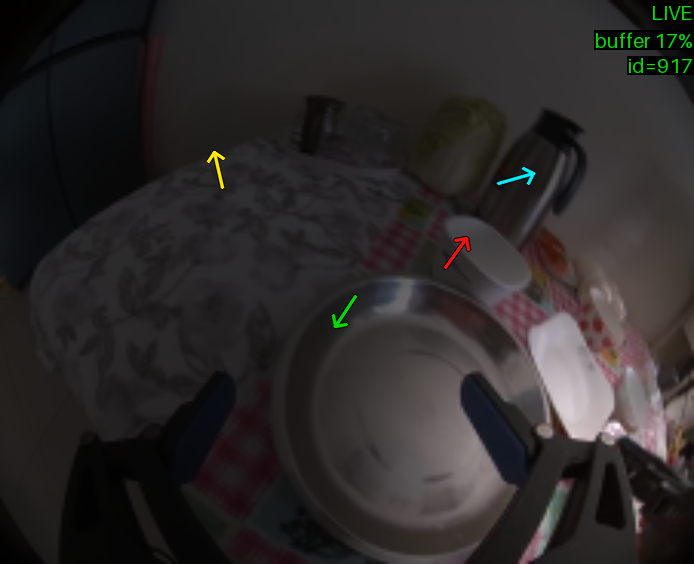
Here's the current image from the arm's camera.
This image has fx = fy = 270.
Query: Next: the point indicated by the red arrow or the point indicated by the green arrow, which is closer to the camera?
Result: The point indicated by the green arrow is closer to the camera.
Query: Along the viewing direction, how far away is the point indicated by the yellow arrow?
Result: 809 mm or so.
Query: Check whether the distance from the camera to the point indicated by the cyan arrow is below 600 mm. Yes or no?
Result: Yes
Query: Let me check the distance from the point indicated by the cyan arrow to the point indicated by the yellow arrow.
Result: 1006 mm or so.
